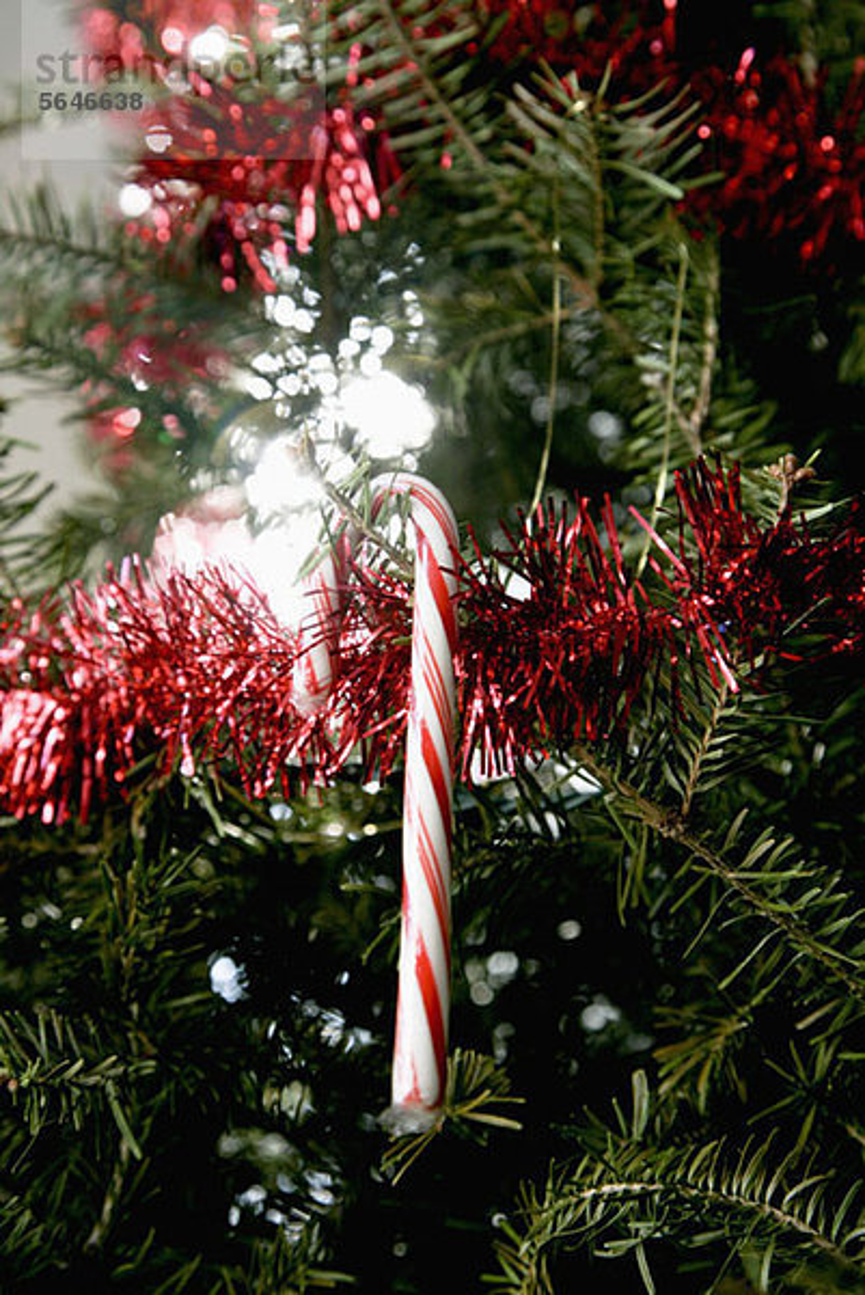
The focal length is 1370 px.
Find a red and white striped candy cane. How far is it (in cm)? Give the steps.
Pixel: (426, 810)
Edge pixels: (419, 1127), (432, 486)
Span in the image = sqrt((432 - 419)^2 + (1127 - 486)^2) = 641 px
True span: about 14.2 cm
Distance from the camera = focal length * true span / span in the image = 1370 * 14.2 / 641 = 30.3 cm
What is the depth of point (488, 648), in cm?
31.7
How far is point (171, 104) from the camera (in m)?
0.46
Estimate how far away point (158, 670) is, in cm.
34.4
